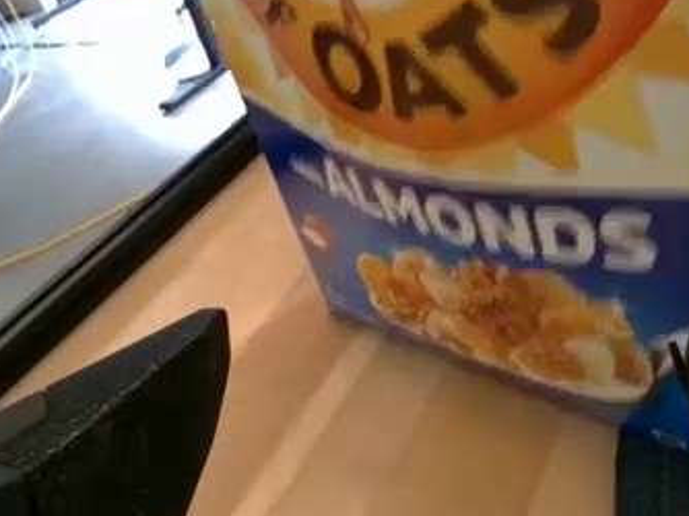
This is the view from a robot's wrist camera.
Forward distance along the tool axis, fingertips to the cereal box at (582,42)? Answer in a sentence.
The along-axis distance from the fingertips to the cereal box works out to 4.8 centimetres.
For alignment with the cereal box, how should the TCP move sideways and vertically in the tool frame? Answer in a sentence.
The lateral and vertical move bringing the gripper in line with the cereal box is 3.1 centimetres right and 4.2 centimetres up.
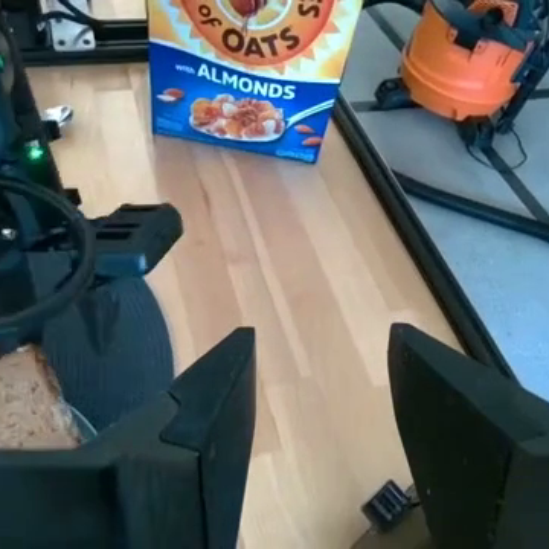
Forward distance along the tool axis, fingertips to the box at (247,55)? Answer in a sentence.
The along-axis distance from the fingertips to the box works out to 42.2 centimetres.
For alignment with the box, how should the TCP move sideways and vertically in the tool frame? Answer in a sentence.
The lateral and vertical move bringing the gripper in line with the box is 2.7 centimetres left and 8.0 centimetres up.
